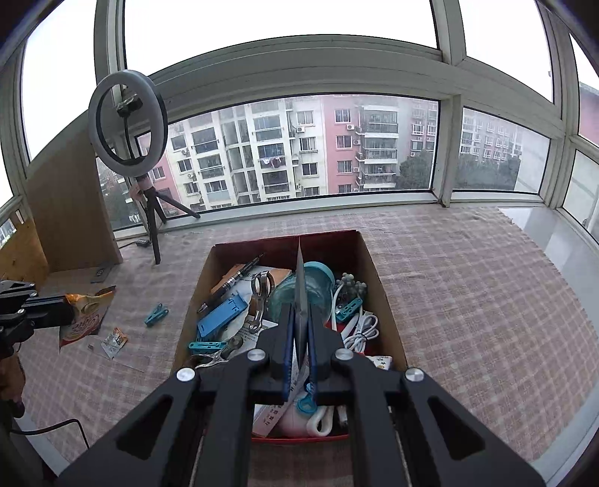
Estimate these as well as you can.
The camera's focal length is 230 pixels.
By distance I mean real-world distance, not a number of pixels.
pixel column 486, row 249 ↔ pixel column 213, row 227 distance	71.8 cm
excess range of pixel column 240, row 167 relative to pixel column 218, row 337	30.9 cm
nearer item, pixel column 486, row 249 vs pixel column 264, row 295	pixel column 264, row 295
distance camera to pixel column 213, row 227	60.7 cm
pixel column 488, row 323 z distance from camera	28.4 cm
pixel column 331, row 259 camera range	39.8 cm
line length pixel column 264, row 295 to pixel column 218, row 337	8.2 cm
